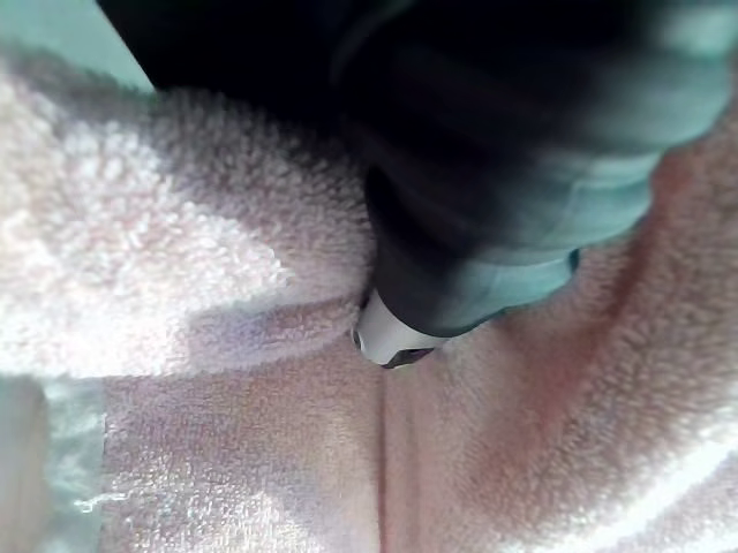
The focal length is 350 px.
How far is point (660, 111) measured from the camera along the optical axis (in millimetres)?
52

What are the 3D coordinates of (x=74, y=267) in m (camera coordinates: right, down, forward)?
(-0.080, -0.005, 0.092)

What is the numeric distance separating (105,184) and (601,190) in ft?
0.357

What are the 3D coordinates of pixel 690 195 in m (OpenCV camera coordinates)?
(0.066, -0.020, 0.072)

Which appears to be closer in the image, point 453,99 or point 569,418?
point 453,99

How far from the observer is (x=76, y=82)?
0.266ft

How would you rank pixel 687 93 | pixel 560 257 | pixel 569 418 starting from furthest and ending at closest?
pixel 569 418 → pixel 560 257 → pixel 687 93

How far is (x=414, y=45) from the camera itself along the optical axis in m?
0.061

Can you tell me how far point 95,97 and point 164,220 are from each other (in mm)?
31

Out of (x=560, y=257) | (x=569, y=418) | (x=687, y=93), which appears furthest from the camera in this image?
(x=569, y=418)

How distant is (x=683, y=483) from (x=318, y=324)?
0.330 feet

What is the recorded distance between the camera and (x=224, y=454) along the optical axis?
108 millimetres

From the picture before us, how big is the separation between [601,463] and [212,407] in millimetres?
111

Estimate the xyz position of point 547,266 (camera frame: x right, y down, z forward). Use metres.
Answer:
(0.037, -0.005, 0.076)

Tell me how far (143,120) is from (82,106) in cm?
1.4

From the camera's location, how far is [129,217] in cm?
8.8

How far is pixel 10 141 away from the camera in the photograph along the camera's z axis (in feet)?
0.250

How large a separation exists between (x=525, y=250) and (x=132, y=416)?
120 mm

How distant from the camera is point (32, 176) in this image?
0.087 meters

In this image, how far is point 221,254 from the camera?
90 millimetres

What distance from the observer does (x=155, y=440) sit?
0.106 m

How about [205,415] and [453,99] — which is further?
[205,415]

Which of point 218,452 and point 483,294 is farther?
point 218,452
